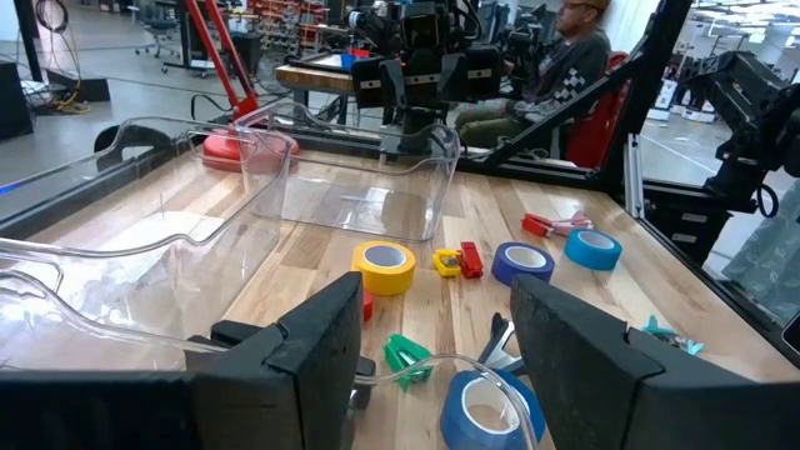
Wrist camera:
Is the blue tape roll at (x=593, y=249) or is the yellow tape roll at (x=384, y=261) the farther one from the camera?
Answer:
the blue tape roll
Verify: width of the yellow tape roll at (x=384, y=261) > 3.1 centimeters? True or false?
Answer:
true
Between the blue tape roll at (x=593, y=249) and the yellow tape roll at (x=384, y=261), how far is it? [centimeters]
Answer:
23.8 centimeters
